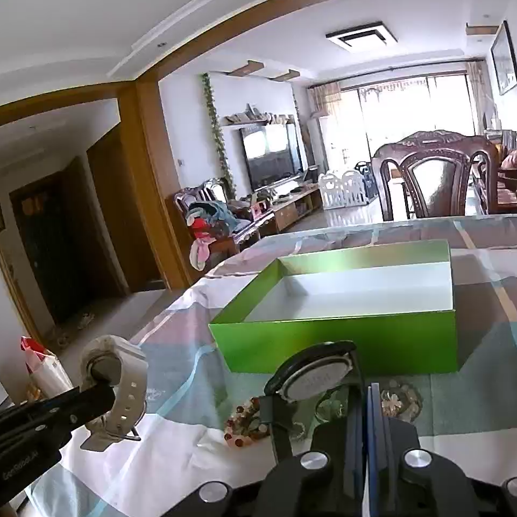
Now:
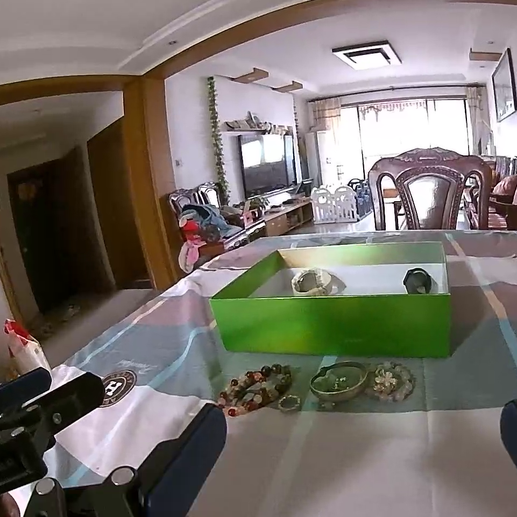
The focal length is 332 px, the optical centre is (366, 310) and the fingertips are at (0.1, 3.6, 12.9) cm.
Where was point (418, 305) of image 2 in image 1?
[421, 320]
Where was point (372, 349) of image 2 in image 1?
[378, 365]
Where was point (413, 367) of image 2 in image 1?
[420, 385]
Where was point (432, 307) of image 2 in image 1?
[436, 321]
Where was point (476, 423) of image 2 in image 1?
[485, 449]
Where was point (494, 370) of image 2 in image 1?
[505, 385]
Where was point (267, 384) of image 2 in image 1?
[271, 411]
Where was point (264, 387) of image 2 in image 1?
[269, 413]
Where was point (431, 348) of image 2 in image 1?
[438, 363]
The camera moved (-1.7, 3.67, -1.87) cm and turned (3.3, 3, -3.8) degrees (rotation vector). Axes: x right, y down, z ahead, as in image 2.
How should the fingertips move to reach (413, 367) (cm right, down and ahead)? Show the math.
In image 1: (420, 385)
Lens distortion: small
With the camera's turn undone = (420, 385) rotated by (-3.3, -3, 3.8) degrees = (397, 408)
Shift in y = 408 - 367 = 41 px
Pixels from centre = 408 - 310 = 98 px
Depth = (focal length × move down - pixels from centre × move ahead) / shift = (332 × 3.67 - 98 × (-1.87)) / 41 = (1218.44 - (-183.26)) / 41 = 1401.7 / 41 = 34.2 cm
Right of the camera ≈ 4.9 cm
Down from the camera ≈ 6.0 cm
From the fingertips = (right, down, depth) - fingertips = (4.9, 6.0, 34.2) - (0.1, 3.6, 12.9) = (4.8, 2.4, 21.3) cm
Is that point where the fingertips would close? no
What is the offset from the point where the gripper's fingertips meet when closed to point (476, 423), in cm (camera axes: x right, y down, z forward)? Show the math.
In image 1: (485, 449)
Lens distortion: too large to triangulate
Estimated depth ≈ 25.4 cm
Right of the camera ≈ 9.2 cm
Down from the camera ≈ 9.4 cm
From the fingertips = (right, down, depth) - fingertips = (9.2, 9.4, 25.4) - (0.1, 3.6, 12.9) = (9.1, 5.8, 12.5) cm
Is that point where the fingertips would close? no
